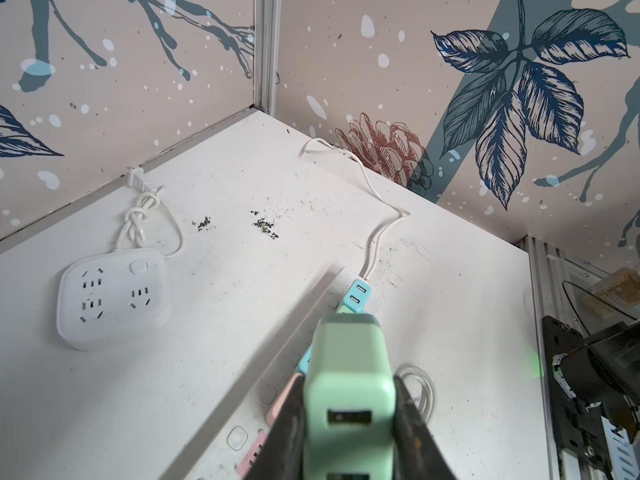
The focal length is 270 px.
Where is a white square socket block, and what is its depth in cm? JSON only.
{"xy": [112, 299], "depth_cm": 29.5}
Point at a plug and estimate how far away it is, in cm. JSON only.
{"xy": [349, 374], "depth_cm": 7.5}
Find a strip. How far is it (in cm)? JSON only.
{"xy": [231, 419], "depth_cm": 25.6}
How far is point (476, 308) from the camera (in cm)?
46.3
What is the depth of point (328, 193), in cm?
54.2
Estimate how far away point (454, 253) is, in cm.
53.3
